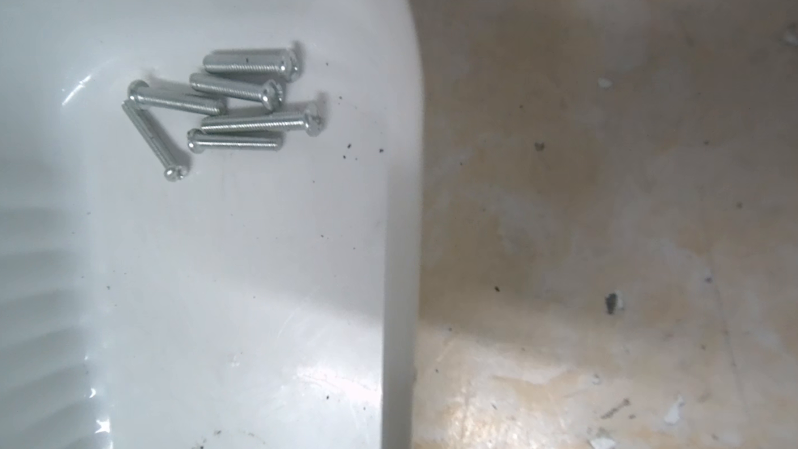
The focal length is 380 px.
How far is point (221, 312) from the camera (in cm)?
14.8
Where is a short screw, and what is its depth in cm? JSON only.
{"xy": [265, 143], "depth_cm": 13.1}
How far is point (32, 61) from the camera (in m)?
0.128
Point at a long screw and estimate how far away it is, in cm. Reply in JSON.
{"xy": [144, 95], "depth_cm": 13.0}
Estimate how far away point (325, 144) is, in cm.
13.2
